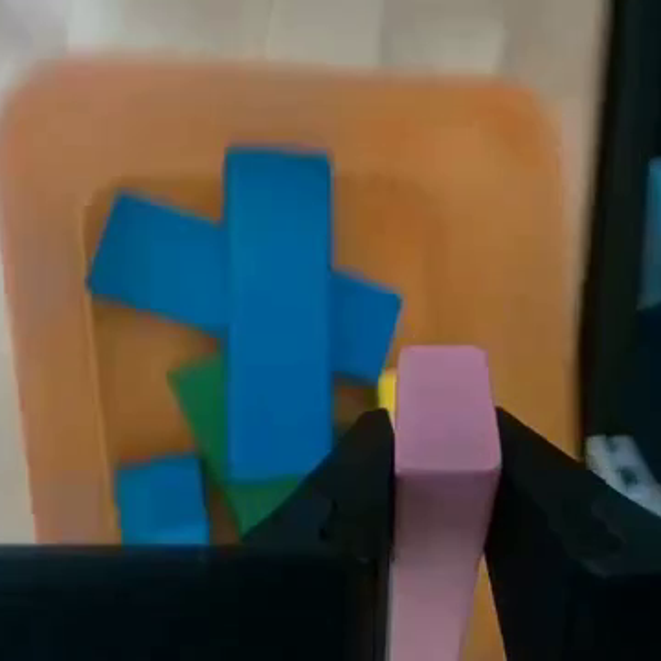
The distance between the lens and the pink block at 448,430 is 9 centimeters.
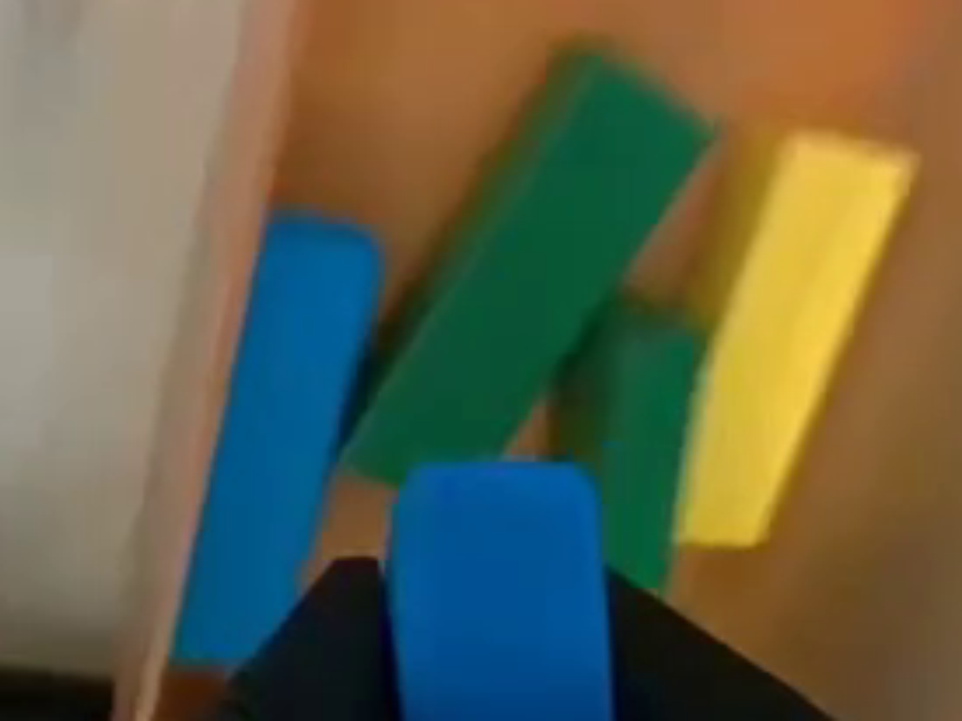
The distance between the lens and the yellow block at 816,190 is 16 centimeters.
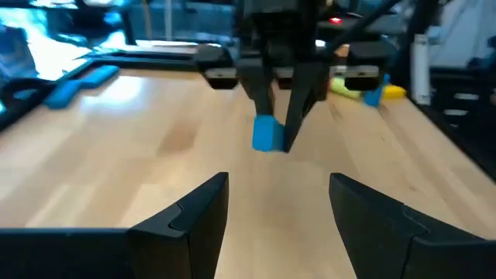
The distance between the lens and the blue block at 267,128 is 20 centimeters.
